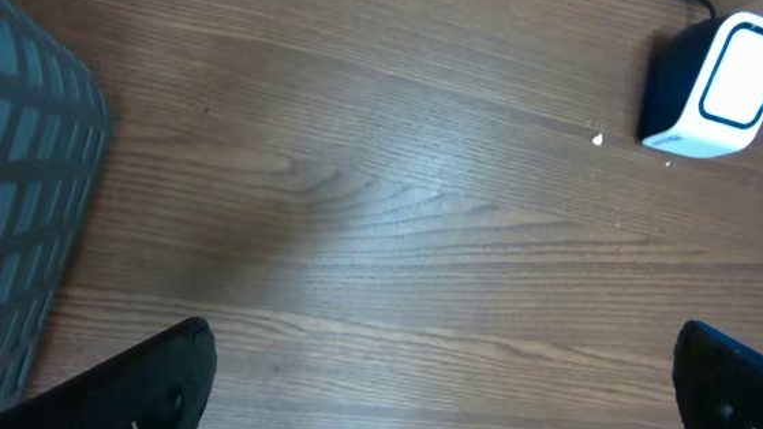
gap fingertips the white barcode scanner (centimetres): 40.0
